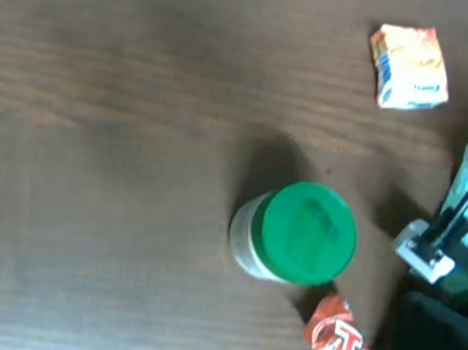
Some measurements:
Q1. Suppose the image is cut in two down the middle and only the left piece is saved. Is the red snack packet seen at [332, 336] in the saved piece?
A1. no

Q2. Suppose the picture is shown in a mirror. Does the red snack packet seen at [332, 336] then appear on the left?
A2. yes

